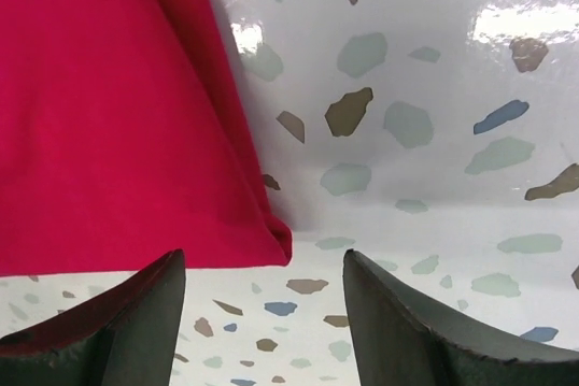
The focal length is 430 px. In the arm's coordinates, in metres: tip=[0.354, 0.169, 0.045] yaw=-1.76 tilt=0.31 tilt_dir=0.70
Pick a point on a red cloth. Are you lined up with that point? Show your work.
Red cloth: pixel (82, 138)
Spot straight below the gripper: (282, 203)
Gap right in the image ~ -0.075 m
Gap up in the image ~ 0.027 m
Image right, in the arm's axes = (cos(yaw), sin(yaw)) = (cos(-1.76), sin(-1.76)) = (-0.188, -0.982)
Image up, in the arm's axes = (-sin(yaw), cos(yaw)) = (0.982, -0.188)
Move = gap right * image right + gap up * image up = -0.075 * (-0.188, -0.982) + 0.027 * (0.982, -0.188) = (0.041, 0.069) m
Goal = tip + move = (0.354, 0.169) + (0.041, 0.069) = (0.395, 0.238) m
Length of the move = sqrt(0.041**2 + 0.069**2) = 0.080 m
Lined up (within 0.02 m)? 0.080 >= 0.02, so no
